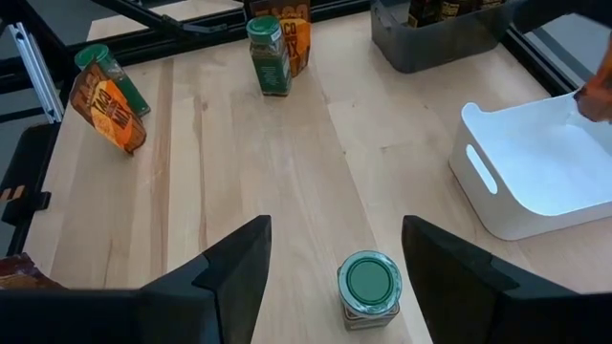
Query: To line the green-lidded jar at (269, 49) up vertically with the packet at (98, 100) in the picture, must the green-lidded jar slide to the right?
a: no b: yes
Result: a
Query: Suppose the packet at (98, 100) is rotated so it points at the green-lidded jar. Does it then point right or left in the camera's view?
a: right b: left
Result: a
